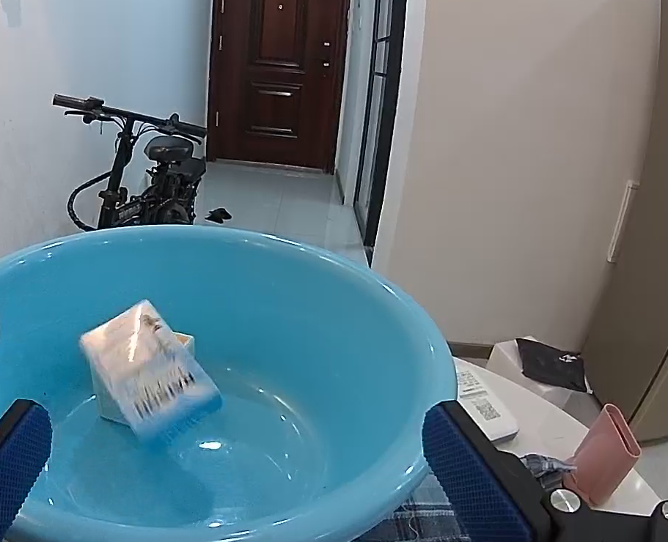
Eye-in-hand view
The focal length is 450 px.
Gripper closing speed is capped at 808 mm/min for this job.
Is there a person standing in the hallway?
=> No, there's nobody in the hallway.
Tell me if point (397, 55) is farther away than the pink cup located at (604, 453). (yes/no)
=> yes
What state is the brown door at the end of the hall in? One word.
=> Shut
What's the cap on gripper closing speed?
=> The gripper closing speed is capped at 808 mm/min.
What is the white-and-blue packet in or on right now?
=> It's inside the big blue basin, up against a small cream-coloured item.
Checking: how far is point (86, 214) from my camera right now? I need it in metres.
=> Depth: 1.662 m.
